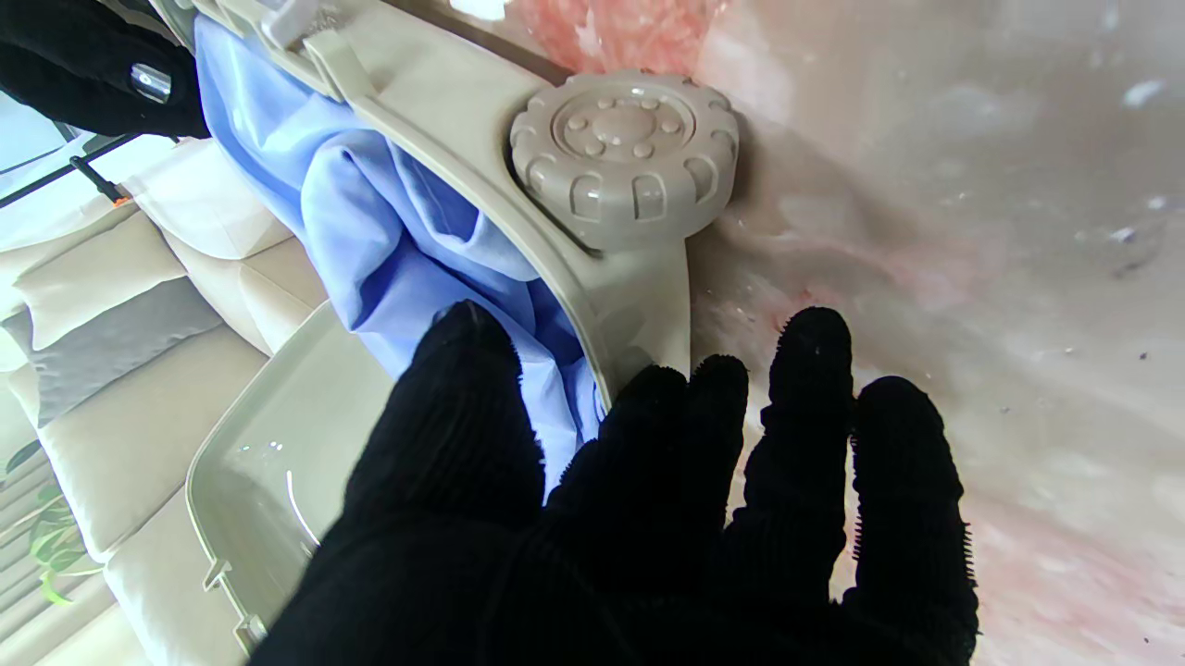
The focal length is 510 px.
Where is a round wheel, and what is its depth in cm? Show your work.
Location: (623, 137)
Endpoints: (514, 170), (737, 150)
Apparent span = √((737 - 514)² + (170 - 150)²) = 224 px
Actual span ≈ 5.3 cm
Depth = focal length · actual span / apparent span = 510 · 5.3 / 224 = 12.1 cm
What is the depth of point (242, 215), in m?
0.784
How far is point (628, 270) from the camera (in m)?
0.126
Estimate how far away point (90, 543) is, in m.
0.454
